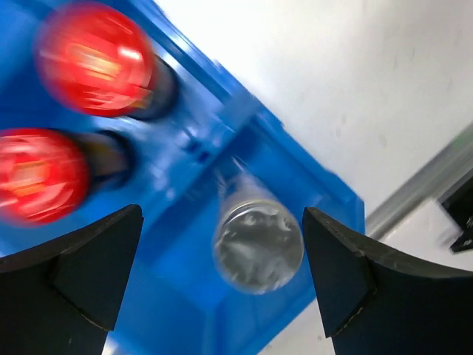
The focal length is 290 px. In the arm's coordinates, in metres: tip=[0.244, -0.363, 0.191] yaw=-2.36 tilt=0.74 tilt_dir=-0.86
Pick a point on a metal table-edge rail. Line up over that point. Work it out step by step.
Metal table-edge rail: pixel (448, 170)
Where the gripper would land: (217, 172)
Offset right in the picture: about 0.272 m
Offset up in the picture: about 0.002 m
Picture right, in the arm's axes = (cos(yaw), sin(yaw)) = (cos(-2.36), sin(-2.36)) = (-0.710, -0.704)
Picture up, in the arm's axes = (-sin(yaw), cos(yaw)) = (0.704, -0.710)
Move = offset right * picture right + offset up * picture up = 0.272 * (-0.710, -0.704) + 0.002 * (0.704, -0.710) = (-0.192, -0.193) m
New position = tip + move = (0.244, -0.363) + (-0.192, -0.193) = (0.052, -0.556) m
Length of the move = sqrt((-0.192)^2 + (-0.193)^2) = 0.272 m
Lined up before the move (within 0.02 m)? 0.272 >= 0.02, so no
